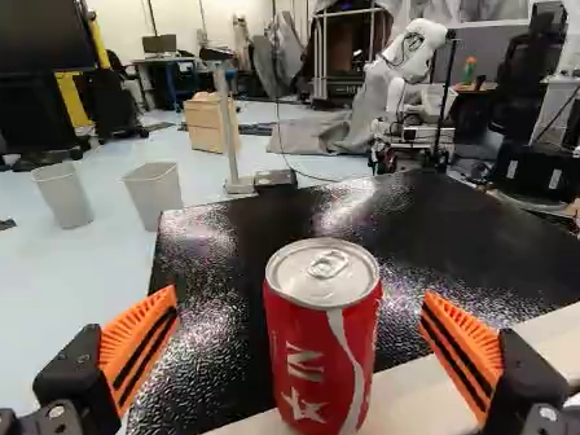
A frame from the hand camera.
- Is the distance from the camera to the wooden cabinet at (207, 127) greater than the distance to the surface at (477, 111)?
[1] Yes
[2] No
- [1]
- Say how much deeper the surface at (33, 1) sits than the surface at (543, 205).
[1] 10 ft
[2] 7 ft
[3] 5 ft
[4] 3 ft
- [3]
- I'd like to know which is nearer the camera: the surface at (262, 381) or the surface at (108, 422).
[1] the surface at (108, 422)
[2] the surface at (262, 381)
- [1]
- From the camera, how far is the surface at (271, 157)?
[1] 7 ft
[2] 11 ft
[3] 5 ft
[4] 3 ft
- [2]
